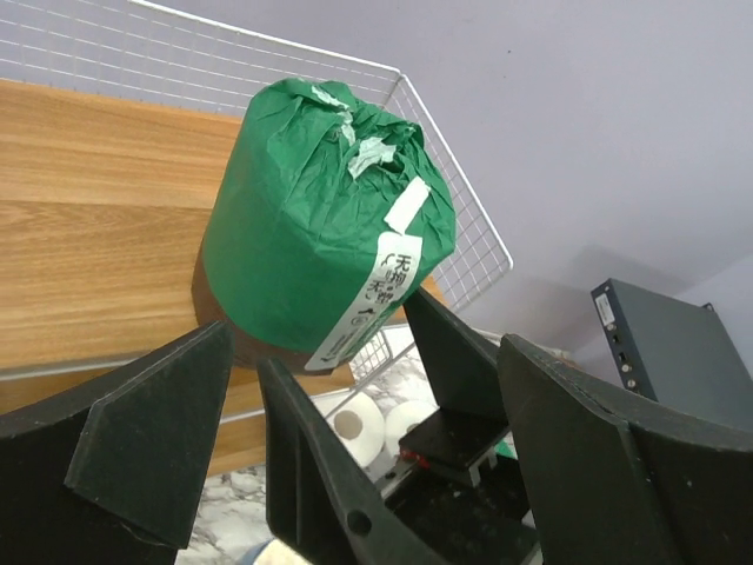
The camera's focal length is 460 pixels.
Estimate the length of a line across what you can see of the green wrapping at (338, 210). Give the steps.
Real span ≈ 11.8 cm
Opposite edges: (289, 348), (376, 106)
Span in pixels = √((376 - 289)² + (348 - 106)²) = 257 px
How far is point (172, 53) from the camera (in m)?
0.30
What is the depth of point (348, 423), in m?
0.61
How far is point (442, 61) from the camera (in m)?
0.52
